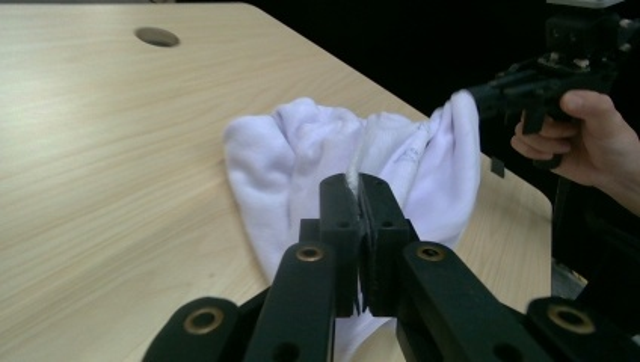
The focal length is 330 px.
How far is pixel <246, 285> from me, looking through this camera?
21.3 cm
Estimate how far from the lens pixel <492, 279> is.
30.4 cm
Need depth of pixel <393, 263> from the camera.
8.0 cm
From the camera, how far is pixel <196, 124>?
30.8 cm
